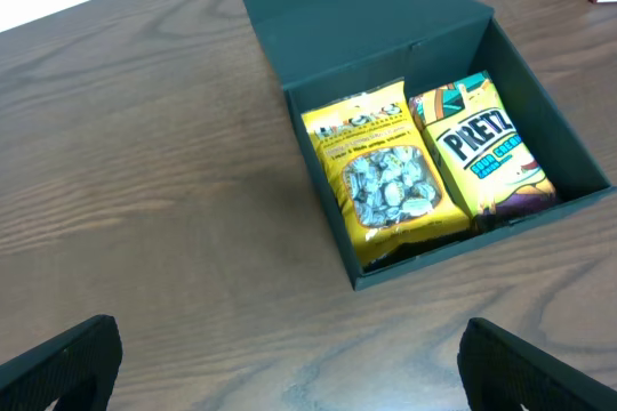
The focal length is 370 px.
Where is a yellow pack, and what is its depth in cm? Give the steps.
Location: (399, 209)
Edges: (355, 96), (415, 242)
Size in the image = √((415 - 355)² + (242 - 96)²) = 158 px
True size ≈ 15.7 cm
Distance = focal length · true size / size in the image = 370 · 15.7 / 158 = 36.8 cm
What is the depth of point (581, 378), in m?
0.06
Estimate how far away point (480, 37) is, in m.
0.34
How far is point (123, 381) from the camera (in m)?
0.35
